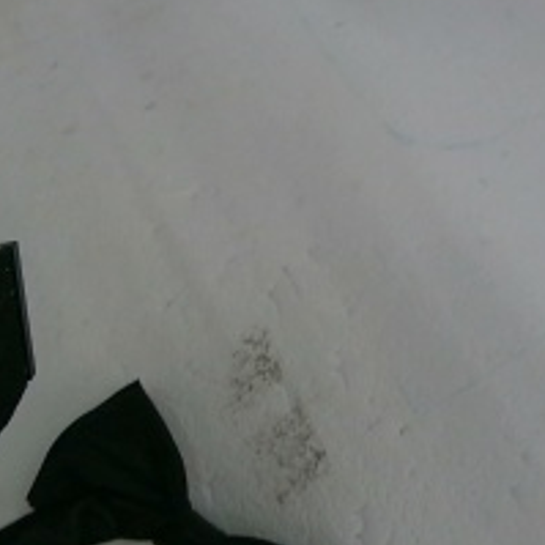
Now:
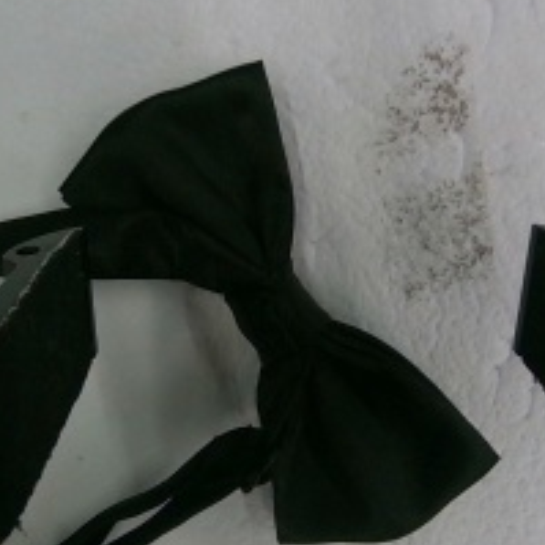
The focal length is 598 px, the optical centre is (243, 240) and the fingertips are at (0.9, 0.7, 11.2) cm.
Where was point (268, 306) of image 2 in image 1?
[180, 538]
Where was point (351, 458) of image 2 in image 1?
out of view
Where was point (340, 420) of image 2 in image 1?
out of view
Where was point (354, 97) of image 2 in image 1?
[207, 380]
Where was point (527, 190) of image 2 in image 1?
[334, 406]
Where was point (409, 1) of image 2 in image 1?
[224, 312]
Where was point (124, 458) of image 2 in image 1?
out of view
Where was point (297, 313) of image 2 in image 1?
[200, 537]
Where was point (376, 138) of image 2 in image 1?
[228, 401]
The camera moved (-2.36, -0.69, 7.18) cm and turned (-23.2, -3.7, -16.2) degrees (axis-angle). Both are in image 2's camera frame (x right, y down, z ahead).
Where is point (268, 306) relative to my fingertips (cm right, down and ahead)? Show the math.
In image 1: (180, 538)
Lens distortion: small
Corrected for the turn = (180, 538) rotated by (23.2, 3.7, 16.2) degrees = (183, 256)
Disparity in x = 183 − 268 = -85 px
Pixels from centre = 183 − 243 = -60 px
Depth = (focal length × move right − pixels from centre × move ahead) ÷ disparity = (598 × (-2.36) − (-60) × 7.18) ÷ (-85) = (-1411.28 − (-430.8)) ÷ (-85) = -980.48 ÷ (-85) = 11.5 cm
Right of the camera = (x − centre x) × depth ÷ focal length = (268 − 243) × 11.5 ÷ 598 = 0.5 cm
Down from the camera = (y − centre y) × depth ÷ focal length = (306 − 240) × 11.5 ÷ 598 = 1.3 cm
From the fingertips = (right, down, depth) − fingertips = (0.5, 1.3, 11.5) − (0.9, 0.7, 11.2) = (-0.4, 0.6, 0.3) cm
Between the fingers? yes
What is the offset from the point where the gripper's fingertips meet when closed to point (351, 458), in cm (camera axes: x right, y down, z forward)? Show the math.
In image 1: out of view, so can't triangulate
Estimated depth ≈ 10.0 cm
Right of the camera = (x − centre x) × depth ÷ focal length = (351 − 243) × 10.0 ÷ 598 = 1.8 cm
Down from the camera = (y − centre y) × depth ÷ focal length = (458 − 240) × 10.0 ÷ 598 = 3.6 cm
From the fingertips = (right, down, depth) − fingertips = (1.8, 3.6, 10.0) − (0.9, 0.7, 11.2) = (0.9, 2.9, -1.2) cm
Between the fingers? no
